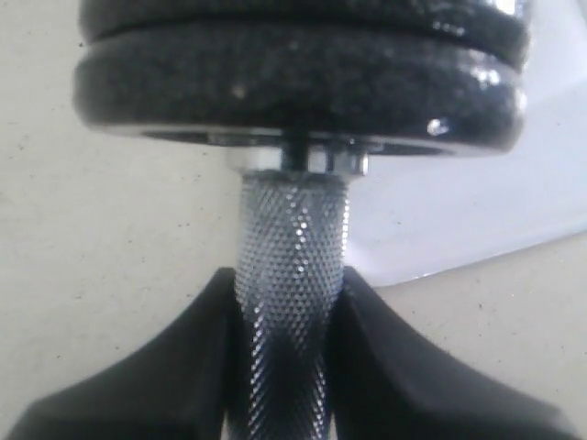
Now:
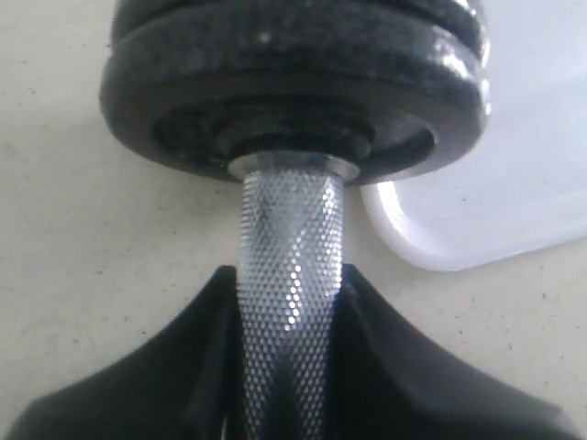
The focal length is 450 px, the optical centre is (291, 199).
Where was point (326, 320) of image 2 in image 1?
moved
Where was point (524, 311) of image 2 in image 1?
[457, 326]
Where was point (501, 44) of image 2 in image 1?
hidden
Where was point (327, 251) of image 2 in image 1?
moved
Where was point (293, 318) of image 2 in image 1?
moved
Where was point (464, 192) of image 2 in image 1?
[401, 223]
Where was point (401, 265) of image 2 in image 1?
hidden
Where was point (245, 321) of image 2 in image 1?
moved
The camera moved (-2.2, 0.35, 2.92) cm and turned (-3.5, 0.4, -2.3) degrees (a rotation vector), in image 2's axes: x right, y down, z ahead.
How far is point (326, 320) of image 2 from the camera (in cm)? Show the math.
Same point in image 1: it moved, so can't triangulate
Depth by eye ≈ 9.7 cm
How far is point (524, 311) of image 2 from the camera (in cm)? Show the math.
Same point in image 1: (457, 326)
Lens distortion: small
Corrected for the turn = (457, 326) rotated by (3.5, -0.4, 2.3) degrees = (446, 303)
Parallax in x = 446 − 524 = -78 px
Pixels from centre = 446 − 291 = 155 px
Depth = (focal length × move right − pixels from centre × move ahead) / parallax = (450 × (-2.2) − 155 × 2.92) / (-78) = (-990 − 452.6) / (-78) = -1442.6 / (-78) = 18.5 cm
